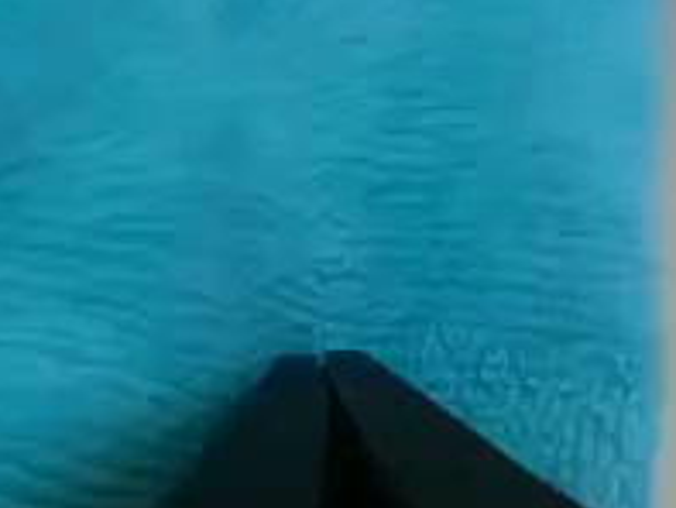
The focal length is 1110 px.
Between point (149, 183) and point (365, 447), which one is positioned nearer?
point (365, 447)

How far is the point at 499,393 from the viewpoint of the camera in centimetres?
12.3

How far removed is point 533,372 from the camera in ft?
0.41

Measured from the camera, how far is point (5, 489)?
102 mm

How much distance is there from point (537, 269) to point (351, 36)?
0.03 m

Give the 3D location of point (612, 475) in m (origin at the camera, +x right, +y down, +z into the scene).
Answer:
(0.030, 0.024, 0.127)

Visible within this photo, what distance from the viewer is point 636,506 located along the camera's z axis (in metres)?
0.13

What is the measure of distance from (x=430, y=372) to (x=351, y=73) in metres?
0.03

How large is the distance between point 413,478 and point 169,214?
0.04 metres

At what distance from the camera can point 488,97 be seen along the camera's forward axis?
13.1cm

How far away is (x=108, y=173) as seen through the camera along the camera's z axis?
11.1 centimetres

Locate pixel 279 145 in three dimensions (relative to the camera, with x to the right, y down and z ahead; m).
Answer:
(-0.007, -0.012, 0.119)

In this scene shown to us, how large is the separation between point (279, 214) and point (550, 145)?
3.6 cm

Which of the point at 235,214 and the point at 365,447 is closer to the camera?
the point at 365,447

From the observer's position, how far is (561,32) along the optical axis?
138 millimetres

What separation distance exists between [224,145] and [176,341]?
0.02 m

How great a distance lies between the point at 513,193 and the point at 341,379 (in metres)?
0.04

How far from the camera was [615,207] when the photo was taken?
13.5cm

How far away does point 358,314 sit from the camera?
0.388 feet

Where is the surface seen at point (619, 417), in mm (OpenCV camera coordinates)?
(31, 18, 129)
